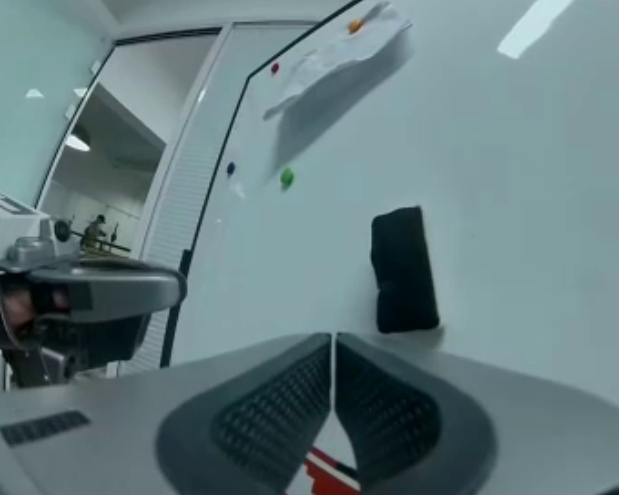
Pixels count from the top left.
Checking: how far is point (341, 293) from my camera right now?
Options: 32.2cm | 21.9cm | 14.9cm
32.2cm
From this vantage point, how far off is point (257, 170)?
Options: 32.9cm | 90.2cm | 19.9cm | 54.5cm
54.5cm
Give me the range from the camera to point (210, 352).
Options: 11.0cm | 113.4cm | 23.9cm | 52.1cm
52.1cm
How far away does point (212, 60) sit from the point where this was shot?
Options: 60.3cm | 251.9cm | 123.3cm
123.3cm
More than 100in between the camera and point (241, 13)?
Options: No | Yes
No
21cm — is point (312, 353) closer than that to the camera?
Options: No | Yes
Yes
